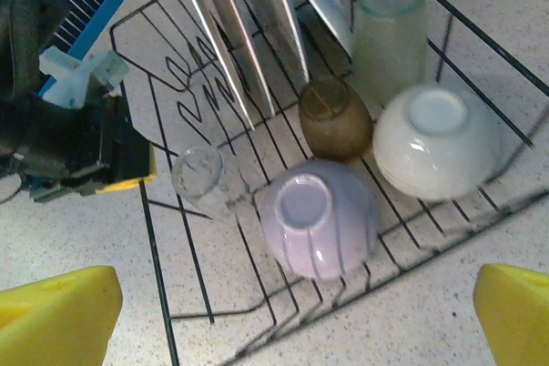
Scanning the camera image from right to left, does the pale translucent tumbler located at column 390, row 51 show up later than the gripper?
No
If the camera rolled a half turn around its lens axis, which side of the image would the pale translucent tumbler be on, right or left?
Left
